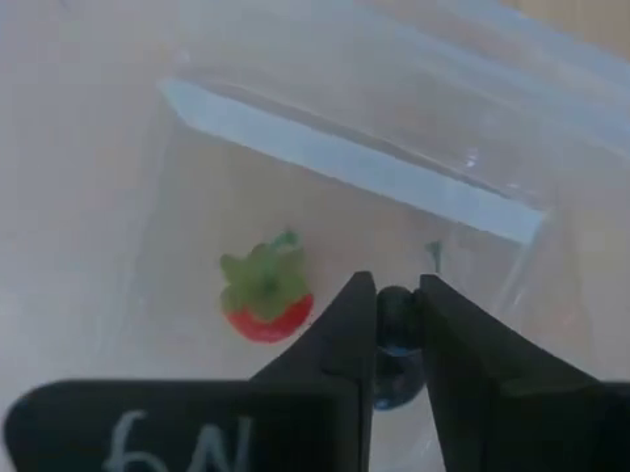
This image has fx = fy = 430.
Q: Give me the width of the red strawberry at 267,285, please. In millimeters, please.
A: 30 mm.
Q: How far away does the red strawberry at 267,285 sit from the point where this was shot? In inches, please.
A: 5.6 in.
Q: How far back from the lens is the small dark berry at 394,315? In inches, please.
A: 4.0 in.
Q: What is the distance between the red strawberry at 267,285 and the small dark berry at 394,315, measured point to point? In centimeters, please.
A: 5.6 cm.
